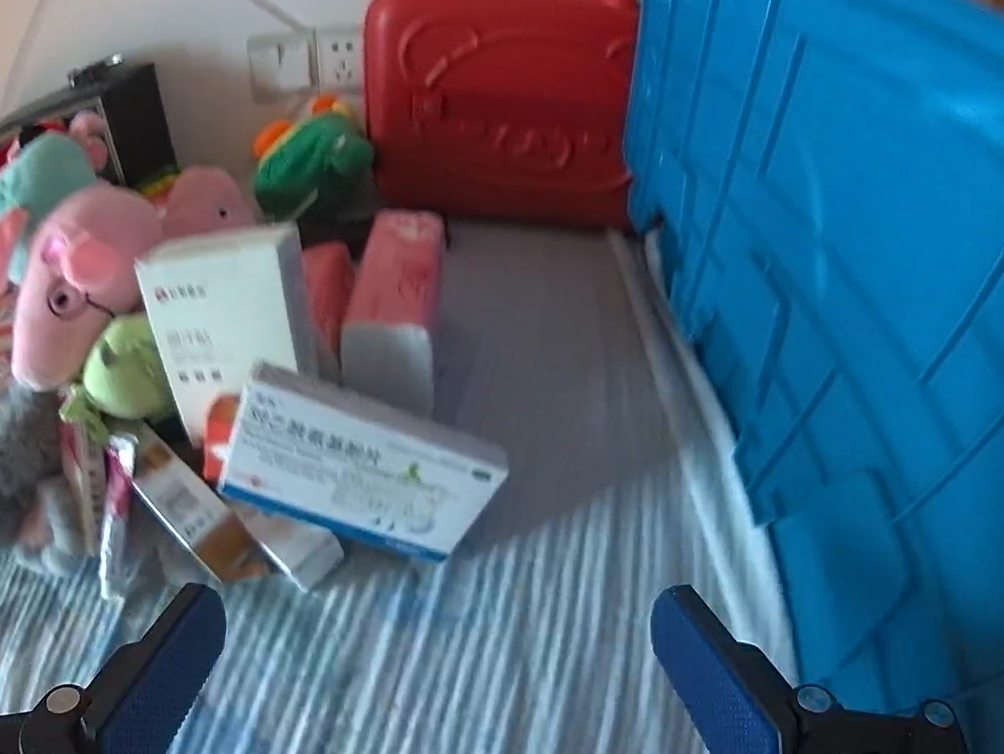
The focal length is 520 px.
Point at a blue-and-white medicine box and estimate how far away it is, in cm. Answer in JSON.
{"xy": [366, 476], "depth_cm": 22.6}
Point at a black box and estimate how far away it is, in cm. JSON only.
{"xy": [131, 116], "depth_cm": 43.0}
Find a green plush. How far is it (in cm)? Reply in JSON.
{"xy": [316, 158], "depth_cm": 39.4}
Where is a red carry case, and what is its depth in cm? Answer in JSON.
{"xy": [500, 99], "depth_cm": 35.3}
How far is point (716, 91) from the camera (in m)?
0.20
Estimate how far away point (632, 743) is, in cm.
20.4
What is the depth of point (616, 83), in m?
0.33
